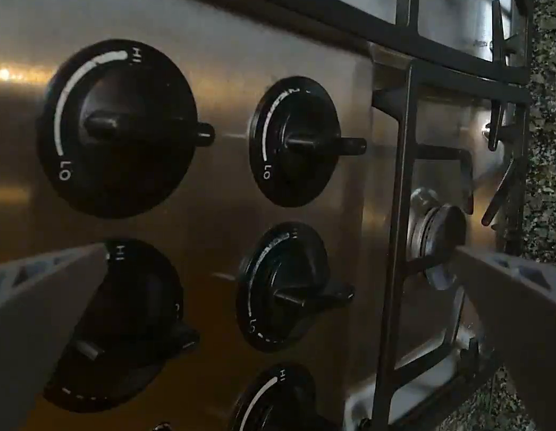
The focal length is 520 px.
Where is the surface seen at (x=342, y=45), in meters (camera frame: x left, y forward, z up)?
(-0.037, 0.285, 0.095)

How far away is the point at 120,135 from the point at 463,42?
309 mm

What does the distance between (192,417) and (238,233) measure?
0.086 meters

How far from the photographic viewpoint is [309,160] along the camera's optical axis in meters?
0.269

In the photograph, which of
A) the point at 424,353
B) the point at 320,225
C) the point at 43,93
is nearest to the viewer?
the point at 43,93

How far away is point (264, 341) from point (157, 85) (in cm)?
14.2

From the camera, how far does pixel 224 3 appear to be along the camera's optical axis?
0.220m

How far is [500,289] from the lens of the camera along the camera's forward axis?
99 millimetres

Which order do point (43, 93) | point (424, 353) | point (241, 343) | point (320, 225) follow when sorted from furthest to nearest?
point (424, 353) → point (320, 225) → point (241, 343) → point (43, 93)

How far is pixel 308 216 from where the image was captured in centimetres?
28.4

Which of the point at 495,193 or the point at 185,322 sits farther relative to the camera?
the point at 495,193

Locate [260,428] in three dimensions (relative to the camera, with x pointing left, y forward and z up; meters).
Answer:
(0.009, 0.273, -0.108)

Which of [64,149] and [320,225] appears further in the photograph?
[320,225]

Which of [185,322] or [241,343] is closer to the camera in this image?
[185,322]

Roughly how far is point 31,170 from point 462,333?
1.247 ft

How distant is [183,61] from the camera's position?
210 millimetres

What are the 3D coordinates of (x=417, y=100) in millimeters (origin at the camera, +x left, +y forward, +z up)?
(-86, 310, 69)

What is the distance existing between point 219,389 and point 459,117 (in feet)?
0.888

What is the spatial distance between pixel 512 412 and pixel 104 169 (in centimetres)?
55.1

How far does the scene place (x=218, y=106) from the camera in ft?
0.745

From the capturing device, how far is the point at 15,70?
0.533ft

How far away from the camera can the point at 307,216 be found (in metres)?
0.283

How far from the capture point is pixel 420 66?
31.4cm
